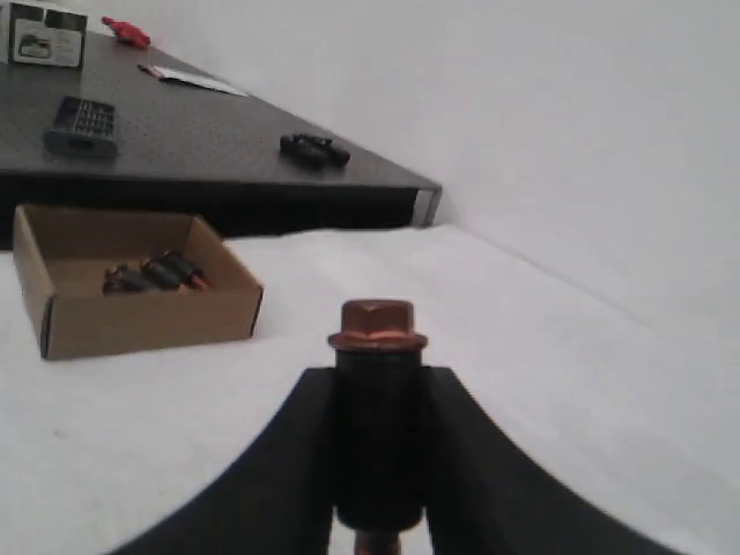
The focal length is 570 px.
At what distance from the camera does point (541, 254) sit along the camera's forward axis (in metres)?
0.878

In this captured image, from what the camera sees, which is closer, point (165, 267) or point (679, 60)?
point (165, 267)

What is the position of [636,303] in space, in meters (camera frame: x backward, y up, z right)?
(-0.786, -0.069, 0.363)

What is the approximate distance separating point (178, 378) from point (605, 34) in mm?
711

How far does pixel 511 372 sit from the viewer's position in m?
0.546

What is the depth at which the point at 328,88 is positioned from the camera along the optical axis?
3.880ft

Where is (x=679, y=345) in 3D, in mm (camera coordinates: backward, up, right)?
(-752, -120, 402)

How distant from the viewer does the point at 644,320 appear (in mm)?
783

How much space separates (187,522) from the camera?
66 mm

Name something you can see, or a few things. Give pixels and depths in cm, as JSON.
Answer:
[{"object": "box", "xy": [145, 310], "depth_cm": 38.7}]

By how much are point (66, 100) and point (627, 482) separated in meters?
0.736

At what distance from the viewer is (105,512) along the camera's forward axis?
0.291m

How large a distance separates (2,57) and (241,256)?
0.628 meters

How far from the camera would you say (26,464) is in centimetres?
30.3

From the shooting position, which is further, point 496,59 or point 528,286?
point 496,59

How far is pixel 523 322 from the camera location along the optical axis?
66.9 centimetres

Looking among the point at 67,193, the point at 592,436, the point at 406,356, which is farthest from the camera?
the point at 67,193

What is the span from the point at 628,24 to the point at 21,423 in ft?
2.634
